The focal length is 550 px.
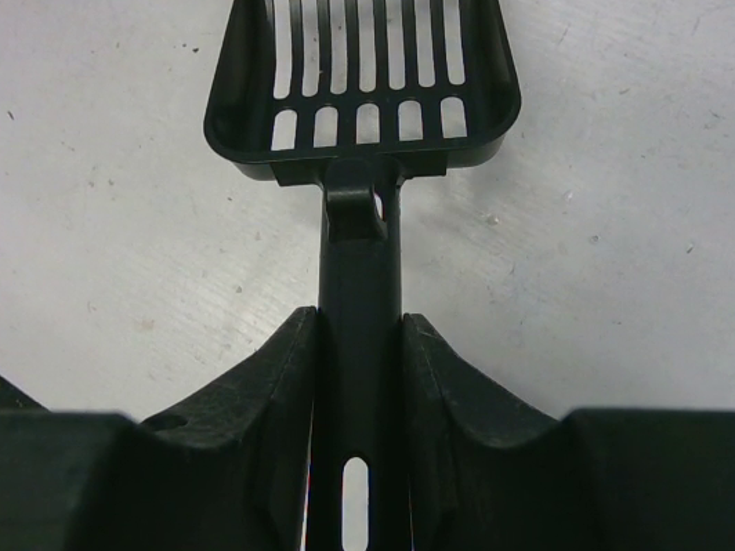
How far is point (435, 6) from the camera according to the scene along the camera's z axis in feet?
0.667

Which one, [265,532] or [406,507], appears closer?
[265,532]

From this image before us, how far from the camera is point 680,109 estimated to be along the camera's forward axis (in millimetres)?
222

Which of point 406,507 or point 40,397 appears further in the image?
point 40,397

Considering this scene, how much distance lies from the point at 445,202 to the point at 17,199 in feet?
0.736

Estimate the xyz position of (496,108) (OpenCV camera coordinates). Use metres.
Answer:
(0.042, -0.054, 0.174)

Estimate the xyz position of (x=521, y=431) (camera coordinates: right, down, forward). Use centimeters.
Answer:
(2.0, 2.1, 7.2)

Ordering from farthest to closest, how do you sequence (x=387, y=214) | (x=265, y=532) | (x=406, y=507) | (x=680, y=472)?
(x=387, y=214) → (x=406, y=507) → (x=265, y=532) → (x=680, y=472)

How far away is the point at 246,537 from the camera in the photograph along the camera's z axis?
65 mm

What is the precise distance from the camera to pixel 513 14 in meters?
0.235

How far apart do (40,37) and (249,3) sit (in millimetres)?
149

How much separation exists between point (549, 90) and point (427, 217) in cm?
7.6

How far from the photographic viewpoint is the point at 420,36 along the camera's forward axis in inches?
8.71

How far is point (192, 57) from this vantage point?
10.44 inches

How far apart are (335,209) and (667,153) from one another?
164mm

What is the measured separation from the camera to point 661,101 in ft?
0.733

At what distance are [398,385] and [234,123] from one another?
0.109 metres

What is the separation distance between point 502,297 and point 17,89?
0.273 meters

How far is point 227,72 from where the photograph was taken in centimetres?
18.5

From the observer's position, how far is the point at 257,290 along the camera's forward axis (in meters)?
0.259

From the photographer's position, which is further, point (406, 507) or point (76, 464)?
point (406, 507)

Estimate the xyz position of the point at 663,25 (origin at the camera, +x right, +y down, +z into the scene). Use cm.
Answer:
(12.5, -10.6, 22.3)

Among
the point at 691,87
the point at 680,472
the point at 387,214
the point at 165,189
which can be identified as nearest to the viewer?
the point at 680,472
